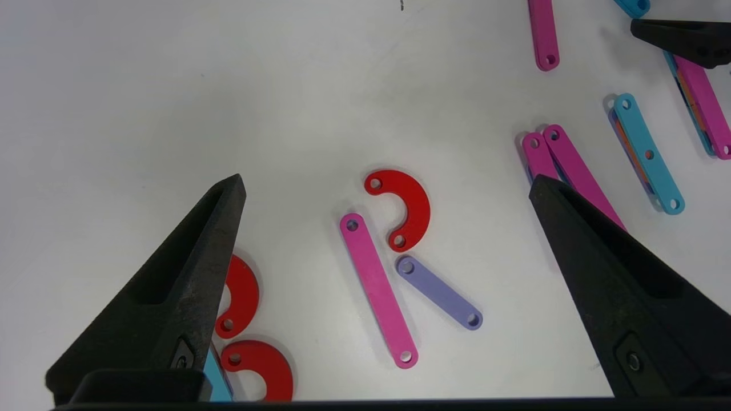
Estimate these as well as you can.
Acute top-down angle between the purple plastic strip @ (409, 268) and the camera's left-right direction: 39°
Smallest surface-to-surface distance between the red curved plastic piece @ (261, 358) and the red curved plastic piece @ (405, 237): 4.7 in
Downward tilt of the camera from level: 82°
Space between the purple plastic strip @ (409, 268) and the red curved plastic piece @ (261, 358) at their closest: 4.4 in
